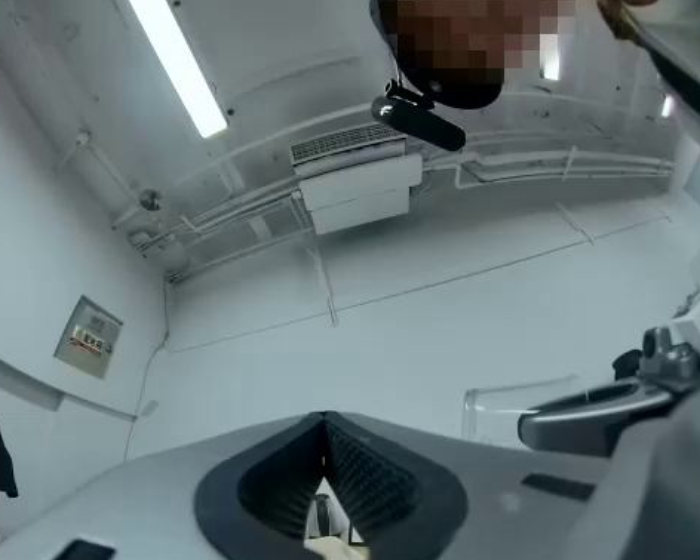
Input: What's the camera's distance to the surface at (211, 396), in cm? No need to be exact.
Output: 135 cm.
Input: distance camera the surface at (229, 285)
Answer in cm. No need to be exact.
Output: That's 206 cm.
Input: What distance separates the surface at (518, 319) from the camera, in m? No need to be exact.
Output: That's 1.39 m.
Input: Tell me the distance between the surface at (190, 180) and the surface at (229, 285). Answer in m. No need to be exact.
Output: Close to 1.11 m.
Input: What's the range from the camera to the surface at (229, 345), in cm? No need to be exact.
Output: Close to 162 cm.
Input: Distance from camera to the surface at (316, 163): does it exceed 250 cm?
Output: no
